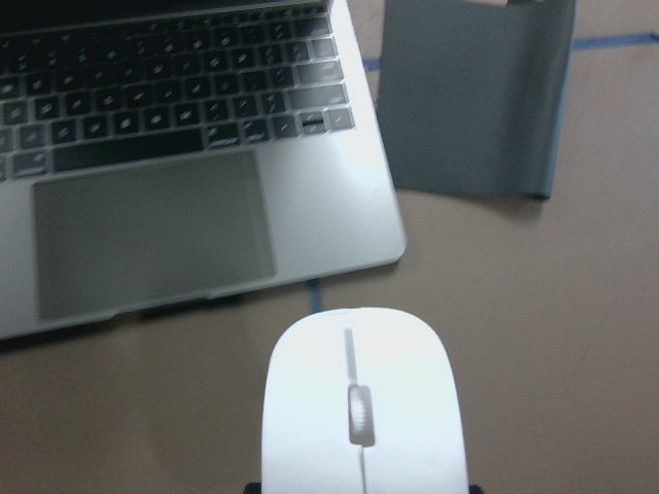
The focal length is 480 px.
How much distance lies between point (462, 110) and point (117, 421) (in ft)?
0.99

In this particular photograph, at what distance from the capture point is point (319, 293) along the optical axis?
0.30 meters

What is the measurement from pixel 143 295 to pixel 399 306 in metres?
0.16

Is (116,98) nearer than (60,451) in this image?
No

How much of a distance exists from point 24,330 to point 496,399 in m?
0.28

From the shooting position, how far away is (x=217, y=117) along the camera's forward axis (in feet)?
1.03

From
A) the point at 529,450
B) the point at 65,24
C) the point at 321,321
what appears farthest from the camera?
the point at 65,24

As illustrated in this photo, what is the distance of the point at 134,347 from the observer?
10.90 inches

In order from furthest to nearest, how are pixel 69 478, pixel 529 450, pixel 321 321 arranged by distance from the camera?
pixel 529 450 → pixel 69 478 → pixel 321 321

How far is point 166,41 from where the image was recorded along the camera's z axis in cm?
32.4

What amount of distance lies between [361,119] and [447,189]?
0.250 feet

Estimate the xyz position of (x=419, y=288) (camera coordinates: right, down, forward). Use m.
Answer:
(0.057, 0.025, 0.306)

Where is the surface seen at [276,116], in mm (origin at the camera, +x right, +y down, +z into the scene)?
(-36, -89, 321)

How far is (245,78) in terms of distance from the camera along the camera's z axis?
0.32m

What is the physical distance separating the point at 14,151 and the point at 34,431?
0.551 ft

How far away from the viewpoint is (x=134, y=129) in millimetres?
306

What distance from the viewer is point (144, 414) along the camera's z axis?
10.65 inches

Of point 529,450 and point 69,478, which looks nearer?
point 69,478

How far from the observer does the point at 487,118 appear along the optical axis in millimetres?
348

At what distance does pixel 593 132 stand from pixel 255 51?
25.4 cm

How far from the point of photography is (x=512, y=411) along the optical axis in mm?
297

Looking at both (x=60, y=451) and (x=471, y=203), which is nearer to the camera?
(x=60, y=451)

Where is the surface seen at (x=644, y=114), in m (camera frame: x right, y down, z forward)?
(0.243, -0.105, 0.369)
